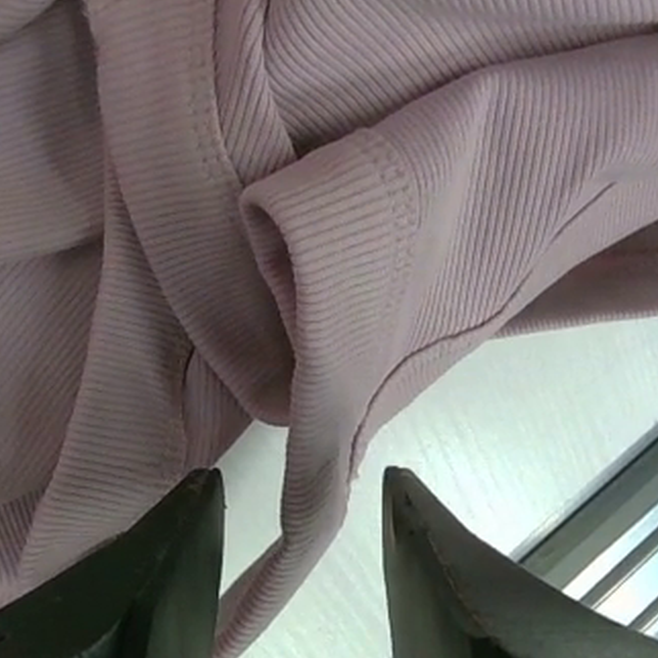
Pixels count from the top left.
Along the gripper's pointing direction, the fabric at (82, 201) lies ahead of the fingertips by 0.036 m.
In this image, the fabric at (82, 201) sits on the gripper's left.
